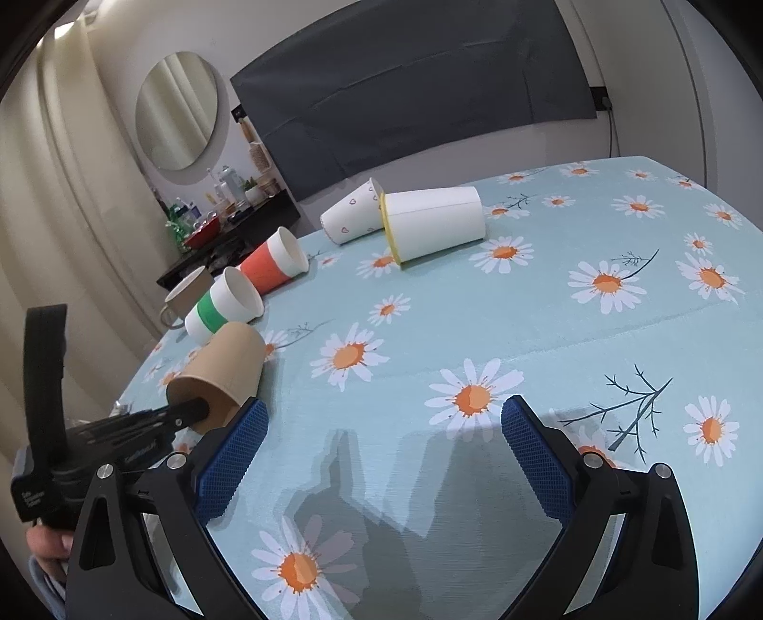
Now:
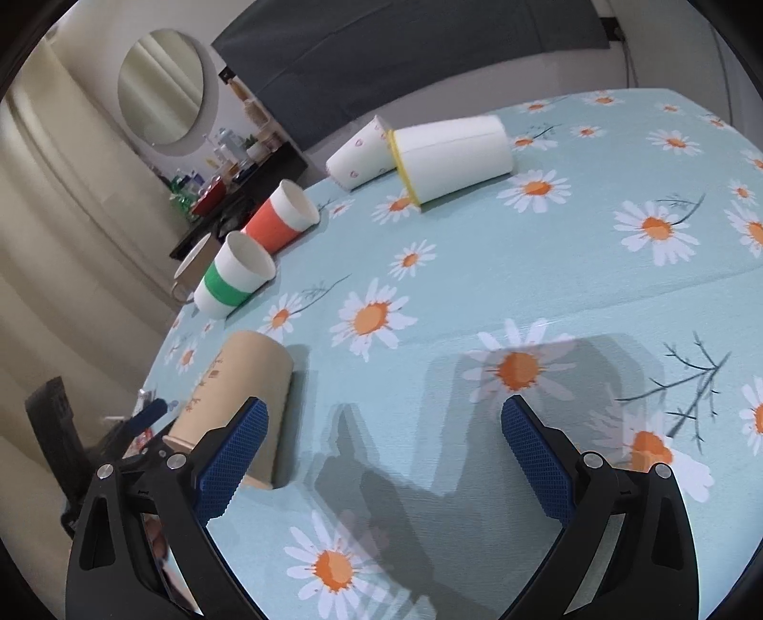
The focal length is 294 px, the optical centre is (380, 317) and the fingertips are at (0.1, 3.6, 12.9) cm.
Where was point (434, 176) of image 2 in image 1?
[415, 238]
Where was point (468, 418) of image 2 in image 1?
[427, 438]
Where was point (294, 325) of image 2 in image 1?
[278, 358]
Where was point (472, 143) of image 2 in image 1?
[452, 211]
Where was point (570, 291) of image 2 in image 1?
[524, 336]
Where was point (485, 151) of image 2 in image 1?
[462, 219]
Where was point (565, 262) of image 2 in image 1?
[521, 313]
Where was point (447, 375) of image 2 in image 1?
[412, 402]
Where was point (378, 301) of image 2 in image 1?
[356, 342]
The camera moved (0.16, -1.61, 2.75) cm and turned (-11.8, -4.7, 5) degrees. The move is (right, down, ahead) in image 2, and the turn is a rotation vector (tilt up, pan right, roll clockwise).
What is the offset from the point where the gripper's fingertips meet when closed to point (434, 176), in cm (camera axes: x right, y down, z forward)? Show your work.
Same point in image 1: (415, 238)
Lens distortion: too large to triangulate
Depth by eye ≈ 21.0 cm
Right of the camera ≈ 4.2 cm
Down from the camera ≈ -11.1 cm
From the fingertips = (right, down, depth) - fingertips = (4.2, -11.1, 21.0) - (0.1, 3.6, 12.9) = (4.1, -14.7, 8.1) cm
Between the fingers? no
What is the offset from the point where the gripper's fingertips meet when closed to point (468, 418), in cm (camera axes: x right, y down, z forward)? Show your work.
Same point in image 1: (427, 438)
Lens distortion: small
With the camera's turn undone = (427, 438) rotated by (11.8, 4.7, -5) degrees = (456, 368)
Disparity in y = 368 - 418 = -50 px
Pixels from centre = 368 - 317 = 51 px
Depth = (focal length * move down - pixels from centre * move ahead) / disparity = (294 * (-1.61) - 51 * 2.75) / (-50) = (-473.34 - 140.25) / (-50) = -613.59 / (-50) = 12.3 cm
Right of the camera ≈ 3.9 cm
Down from the camera ≈ 4.6 cm
From the fingertips = (right, down, depth) - fingertips = (3.9, 4.6, 12.3) - (0.1, 3.6, 12.9) = (3.8, 1.0, -0.6) cm
Between the fingers? maybe
